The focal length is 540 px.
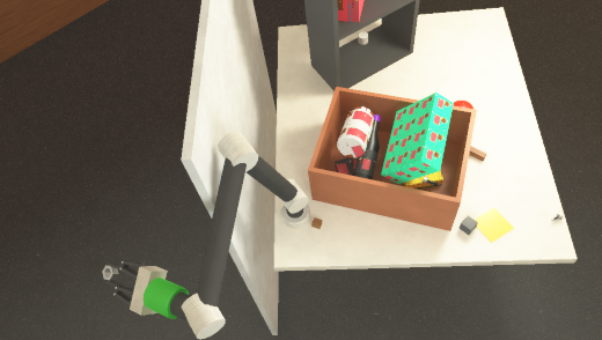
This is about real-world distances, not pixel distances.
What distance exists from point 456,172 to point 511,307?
0.783 metres

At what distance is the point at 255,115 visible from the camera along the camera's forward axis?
5.961 feet

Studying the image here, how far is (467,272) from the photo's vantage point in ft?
7.119

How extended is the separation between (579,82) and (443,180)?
1411 millimetres

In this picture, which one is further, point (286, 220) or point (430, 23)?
point (430, 23)

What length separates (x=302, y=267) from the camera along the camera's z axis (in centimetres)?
150.3

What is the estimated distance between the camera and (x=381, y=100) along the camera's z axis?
1574 mm

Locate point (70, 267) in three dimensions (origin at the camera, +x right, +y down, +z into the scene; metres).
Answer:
(-1.026, 0.435, 2.325)

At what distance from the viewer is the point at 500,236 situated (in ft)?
4.896

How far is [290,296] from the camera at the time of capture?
217.7 cm

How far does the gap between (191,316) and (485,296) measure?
142.1 centimetres

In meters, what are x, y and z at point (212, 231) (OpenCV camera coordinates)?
(-0.185, 0.129, 1.110)

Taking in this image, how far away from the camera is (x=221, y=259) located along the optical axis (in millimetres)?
1096

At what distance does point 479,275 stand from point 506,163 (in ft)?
2.322

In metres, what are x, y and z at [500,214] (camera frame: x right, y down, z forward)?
(0.553, 0.124, 1.526)

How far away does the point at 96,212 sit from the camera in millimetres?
2461

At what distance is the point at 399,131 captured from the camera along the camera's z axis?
4.834ft

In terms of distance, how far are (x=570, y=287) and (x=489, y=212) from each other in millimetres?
829

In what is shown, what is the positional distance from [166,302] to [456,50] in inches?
51.22
